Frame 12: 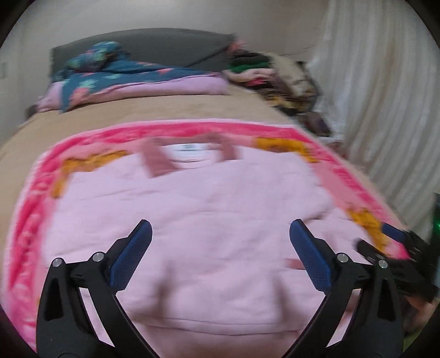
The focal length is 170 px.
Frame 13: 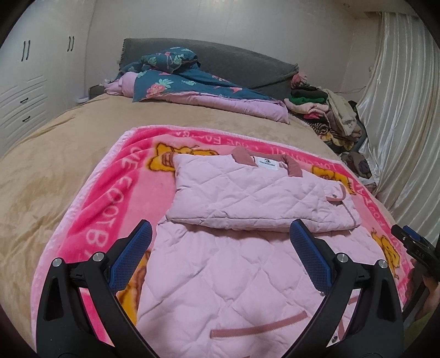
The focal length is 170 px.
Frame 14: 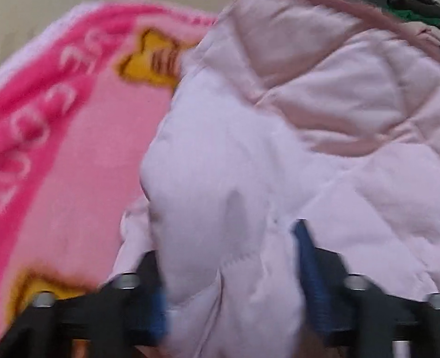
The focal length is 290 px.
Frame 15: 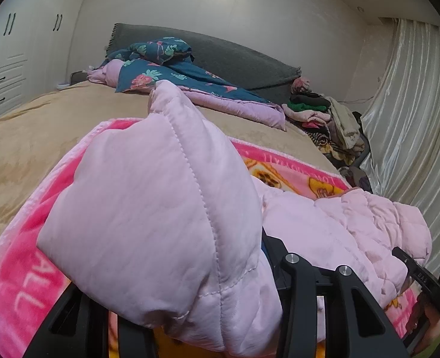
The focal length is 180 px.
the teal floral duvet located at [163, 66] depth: 1086 mm
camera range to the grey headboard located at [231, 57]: 1601 mm
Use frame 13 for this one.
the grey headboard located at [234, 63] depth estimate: 1595 mm
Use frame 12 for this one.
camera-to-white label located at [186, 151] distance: 371 mm
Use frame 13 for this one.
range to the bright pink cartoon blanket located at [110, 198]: 288 mm
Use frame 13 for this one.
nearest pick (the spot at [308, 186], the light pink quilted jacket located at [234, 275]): the light pink quilted jacket located at [234, 275]
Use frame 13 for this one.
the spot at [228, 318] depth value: 149 mm
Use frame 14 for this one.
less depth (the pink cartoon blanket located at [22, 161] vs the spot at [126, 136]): the pink cartoon blanket located at [22, 161]
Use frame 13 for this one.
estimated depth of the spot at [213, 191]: 295 mm
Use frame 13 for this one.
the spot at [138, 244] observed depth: 88 mm
